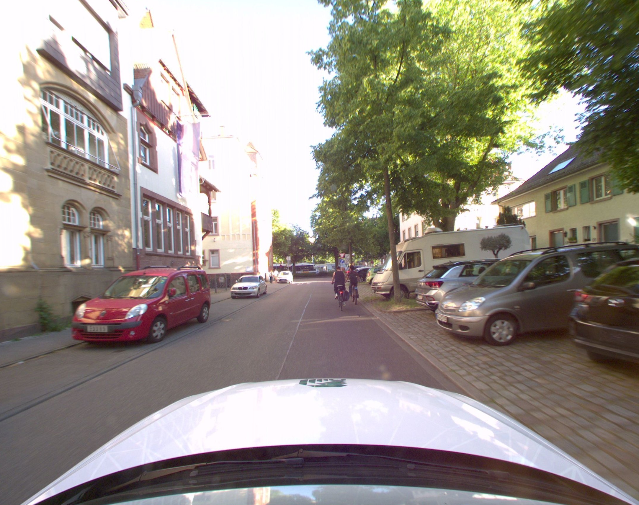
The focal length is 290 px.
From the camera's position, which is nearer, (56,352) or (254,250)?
(56,352)

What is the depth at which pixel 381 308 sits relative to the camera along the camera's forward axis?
34.2 feet

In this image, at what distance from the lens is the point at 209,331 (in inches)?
317

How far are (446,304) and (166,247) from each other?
13592mm

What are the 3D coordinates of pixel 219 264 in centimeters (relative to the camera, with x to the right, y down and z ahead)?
(-1221, 142, 3486)

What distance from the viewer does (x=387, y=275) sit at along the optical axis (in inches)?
482

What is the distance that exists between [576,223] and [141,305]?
78.3ft

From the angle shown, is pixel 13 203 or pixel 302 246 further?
pixel 302 246

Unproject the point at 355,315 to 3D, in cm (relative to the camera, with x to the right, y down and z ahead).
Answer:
(124, 218, 988)

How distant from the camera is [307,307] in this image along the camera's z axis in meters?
12.2

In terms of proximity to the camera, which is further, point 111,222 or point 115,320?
point 111,222

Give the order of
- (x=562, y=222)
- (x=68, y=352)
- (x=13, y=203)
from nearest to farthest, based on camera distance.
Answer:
(x=68, y=352)
(x=13, y=203)
(x=562, y=222)

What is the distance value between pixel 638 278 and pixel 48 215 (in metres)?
12.6

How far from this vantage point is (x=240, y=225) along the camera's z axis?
35127 mm

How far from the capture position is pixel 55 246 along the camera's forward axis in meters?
8.39

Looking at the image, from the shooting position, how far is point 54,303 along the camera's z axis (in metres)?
8.06

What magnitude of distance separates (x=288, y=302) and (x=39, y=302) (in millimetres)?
9196

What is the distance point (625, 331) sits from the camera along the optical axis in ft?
10.6

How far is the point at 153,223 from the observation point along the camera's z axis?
13.6 m

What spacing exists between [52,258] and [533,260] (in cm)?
1206

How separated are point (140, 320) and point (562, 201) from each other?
25.0 metres

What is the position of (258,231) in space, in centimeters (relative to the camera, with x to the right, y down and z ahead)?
(-761, -253, 3563)

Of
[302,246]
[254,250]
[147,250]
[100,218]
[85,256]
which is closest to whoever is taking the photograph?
[85,256]
